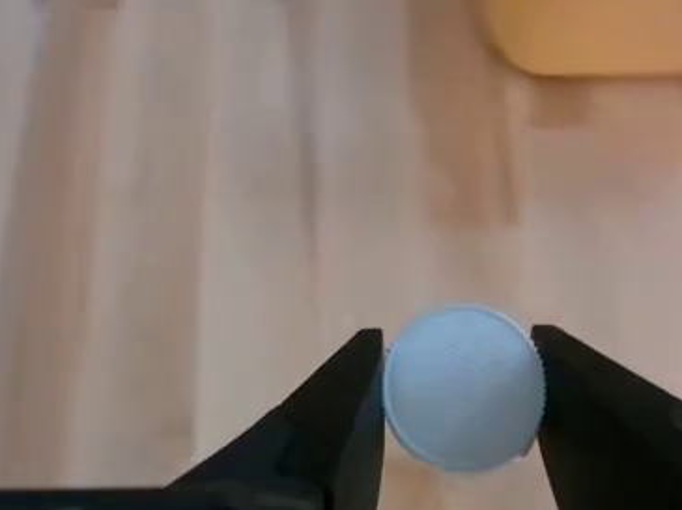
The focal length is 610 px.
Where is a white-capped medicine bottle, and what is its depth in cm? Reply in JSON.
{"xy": [464, 387], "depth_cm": 9.4}
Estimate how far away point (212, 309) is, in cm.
23.5
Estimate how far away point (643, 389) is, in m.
0.080
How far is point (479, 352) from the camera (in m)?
0.096
